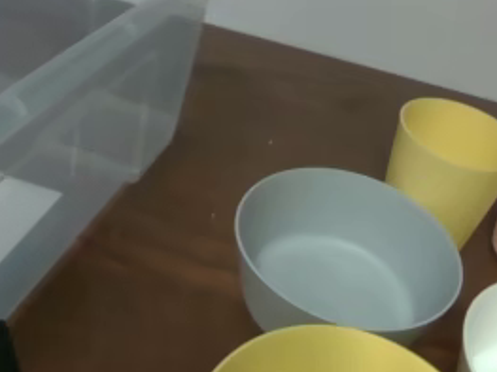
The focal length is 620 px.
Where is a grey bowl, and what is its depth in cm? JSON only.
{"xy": [350, 259], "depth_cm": 36.6}
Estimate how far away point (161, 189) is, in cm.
38.5
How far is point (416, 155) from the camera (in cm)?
34.5
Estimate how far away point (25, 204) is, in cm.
24.7
